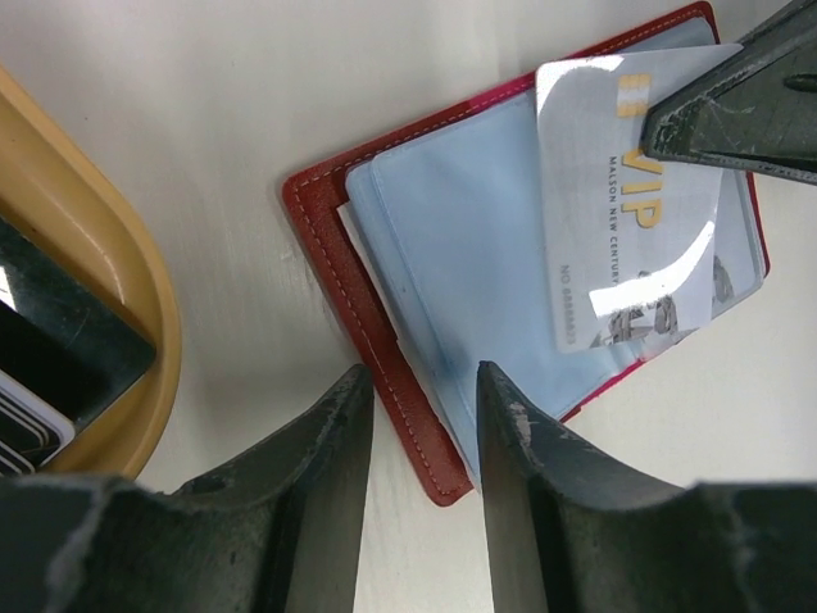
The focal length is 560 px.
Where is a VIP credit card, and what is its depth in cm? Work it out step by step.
Location: (630, 205)
Endpoints: (637, 53), (654, 338)
Size in the image = √((654 − 637)² + (338 − 53)²) = 286 px
True size ≈ 8.8 cm
Distance from the camera = focal length × true size / size in the image = 560 × 8.8 / 286 = 17.2 cm
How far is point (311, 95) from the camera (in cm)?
13.9
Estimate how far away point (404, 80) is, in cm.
14.9
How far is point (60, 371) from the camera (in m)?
0.11
